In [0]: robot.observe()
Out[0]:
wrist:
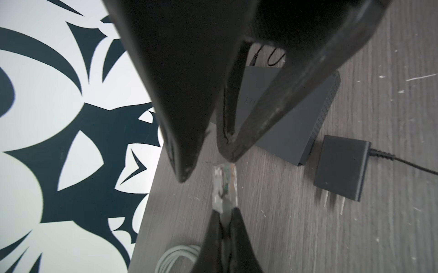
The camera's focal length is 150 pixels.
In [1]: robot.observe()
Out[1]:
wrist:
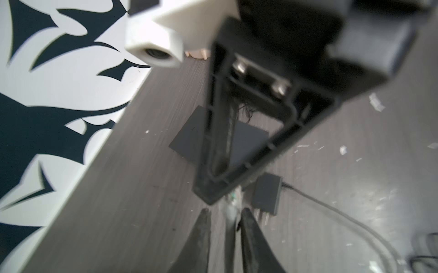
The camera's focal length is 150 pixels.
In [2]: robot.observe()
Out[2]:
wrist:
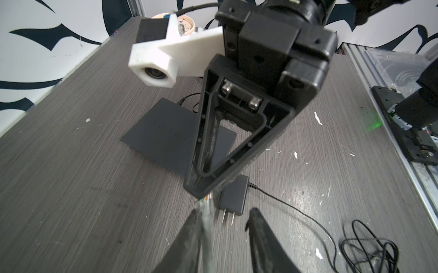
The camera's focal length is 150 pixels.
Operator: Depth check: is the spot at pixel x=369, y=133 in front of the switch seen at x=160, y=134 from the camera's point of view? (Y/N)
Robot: N
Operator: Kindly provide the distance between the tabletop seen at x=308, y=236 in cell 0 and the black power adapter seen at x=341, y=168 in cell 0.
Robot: Estimated: 7.8 cm.
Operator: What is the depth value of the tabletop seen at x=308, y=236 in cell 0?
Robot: About 16.1 cm.
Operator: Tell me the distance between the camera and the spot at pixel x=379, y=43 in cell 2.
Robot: It's 51.4 cm away.
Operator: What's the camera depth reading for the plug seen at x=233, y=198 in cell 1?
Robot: That's 9.3 cm.
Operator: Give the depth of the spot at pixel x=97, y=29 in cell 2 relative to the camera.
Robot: Depth: 42.7 cm.
